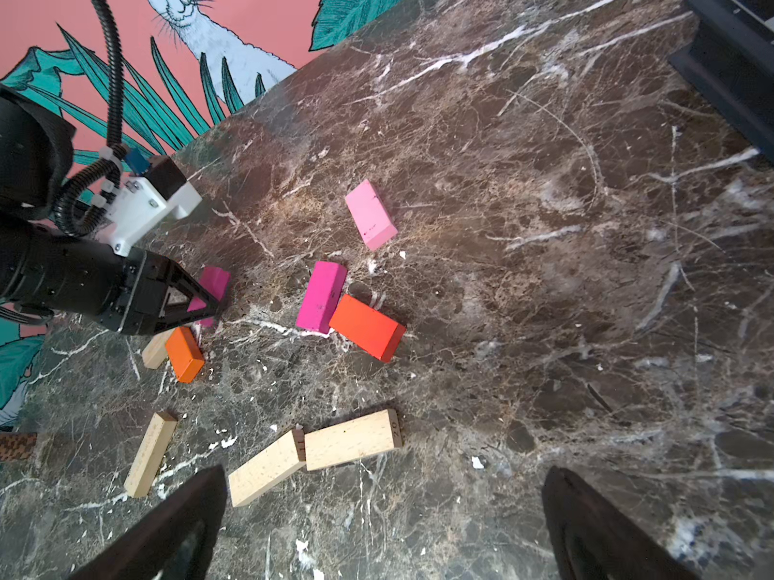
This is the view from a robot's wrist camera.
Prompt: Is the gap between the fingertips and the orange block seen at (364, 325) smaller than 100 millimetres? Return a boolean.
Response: false

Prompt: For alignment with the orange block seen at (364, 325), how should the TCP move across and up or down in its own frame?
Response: 15 millimetres left; 46 millimetres down

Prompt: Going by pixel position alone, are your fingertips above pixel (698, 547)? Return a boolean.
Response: true

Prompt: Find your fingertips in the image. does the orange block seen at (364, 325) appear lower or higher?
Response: higher

